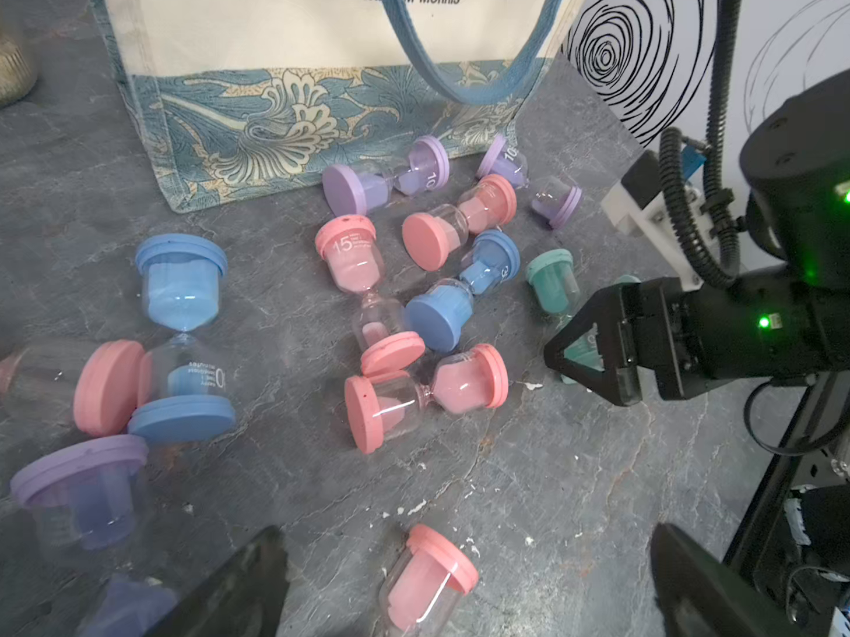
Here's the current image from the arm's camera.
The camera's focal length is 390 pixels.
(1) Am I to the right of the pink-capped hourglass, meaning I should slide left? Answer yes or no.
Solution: yes
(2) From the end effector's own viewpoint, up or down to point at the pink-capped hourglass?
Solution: down
